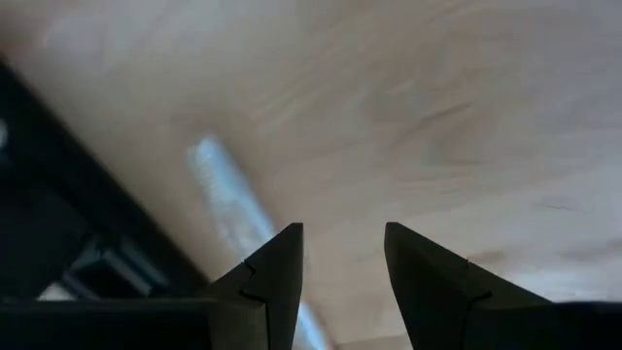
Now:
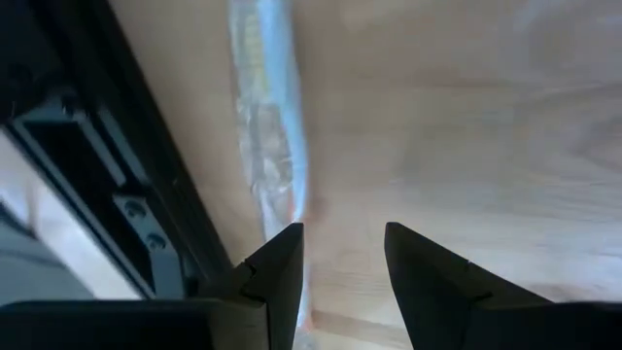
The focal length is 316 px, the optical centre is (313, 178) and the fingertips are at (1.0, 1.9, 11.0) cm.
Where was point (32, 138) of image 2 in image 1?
[78, 282]
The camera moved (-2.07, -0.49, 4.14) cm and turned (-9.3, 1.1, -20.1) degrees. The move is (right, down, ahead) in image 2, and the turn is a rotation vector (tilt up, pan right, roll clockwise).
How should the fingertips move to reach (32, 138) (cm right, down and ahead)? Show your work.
In image 1: (78, 282)
Lens distortion: small
Without the rotation = (78, 282) rotated by (9.3, -1.1, 20.1) degrees = (60, 143)
Parallax in x = 60 - 32 = 28 px
Pixels from centre = 60 - 313 = -253 px
Depth = (focal length * move right - pixels from centre * move ahead) / parallax = (316 * (-2.07) - (-253) * 4.14) / 28 = (-654.12 - (-1047.42)) / 28 = 393.3 / 28 = 14.0 cm
Right of the camera ~ -12.6 cm
Down from the camera ~ -1.8 cm
Offset = (right, down, depth) - fingertips = (-12.6, -1.8, 14.0) - (1.0, 1.9, 11.0) = (-13.6, -3.7, 3.0) cm
Would closing now pinch that exact spot? no
